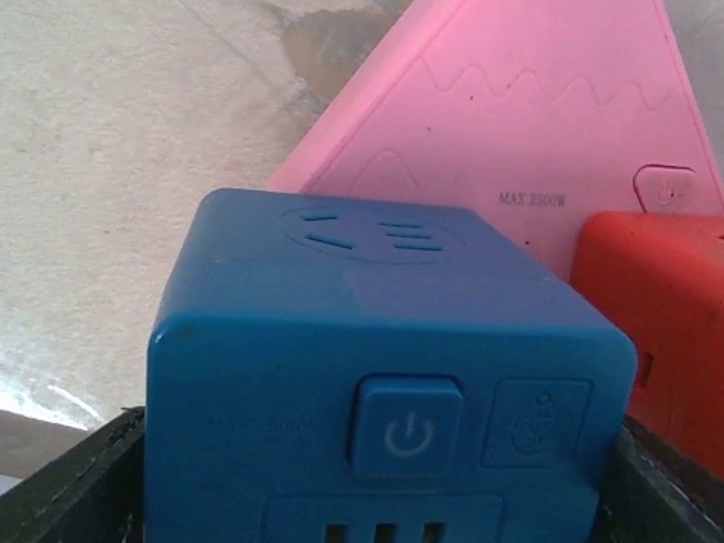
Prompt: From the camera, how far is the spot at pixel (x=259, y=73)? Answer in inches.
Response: It's roughly 5.9 in from the lens.

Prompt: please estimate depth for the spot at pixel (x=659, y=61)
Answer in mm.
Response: Depth: 124 mm.

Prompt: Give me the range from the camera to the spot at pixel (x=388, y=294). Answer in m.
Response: It's 0.077 m away.

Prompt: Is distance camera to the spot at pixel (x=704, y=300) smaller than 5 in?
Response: Yes

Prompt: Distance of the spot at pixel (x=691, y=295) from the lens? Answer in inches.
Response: The depth is 3.9 in.

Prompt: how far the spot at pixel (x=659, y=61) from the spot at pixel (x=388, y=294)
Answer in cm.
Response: The distance is about 9.1 cm.

